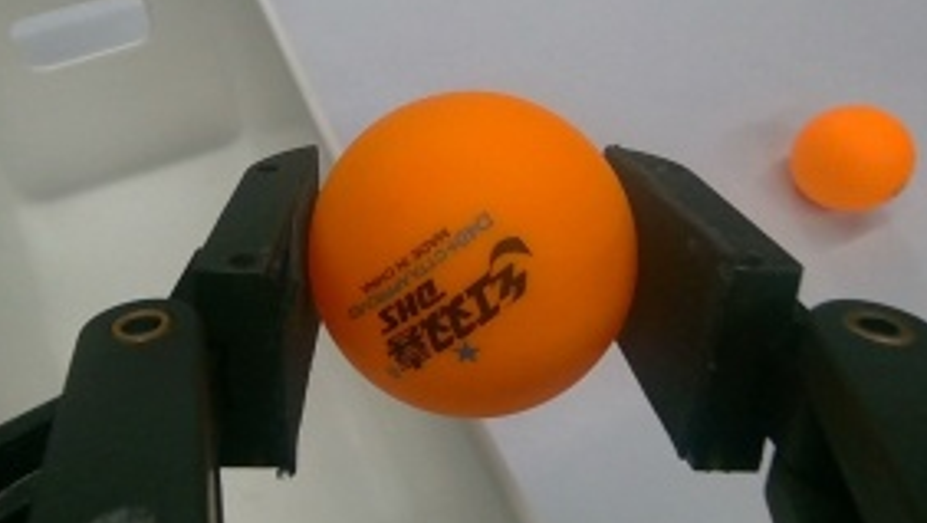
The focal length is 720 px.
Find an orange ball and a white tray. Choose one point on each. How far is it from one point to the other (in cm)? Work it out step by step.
Orange ball: pixel (856, 146), depth ≈ 25.6 cm
White tray: pixel (83, 74), depth ≈ 23.3 cm
Difference across the image ≈ 27.0 cm
Depth difference = 25.6 - 23.3 = 2.3 cm
Straight-line distance = sqrt(difference across the image^2 + depth difference^2) = sqrt(27.0^2 + 2.3^2) = 27.1 cm
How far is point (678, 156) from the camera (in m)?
0.292
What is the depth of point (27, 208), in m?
0.257
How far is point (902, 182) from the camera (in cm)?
25.7
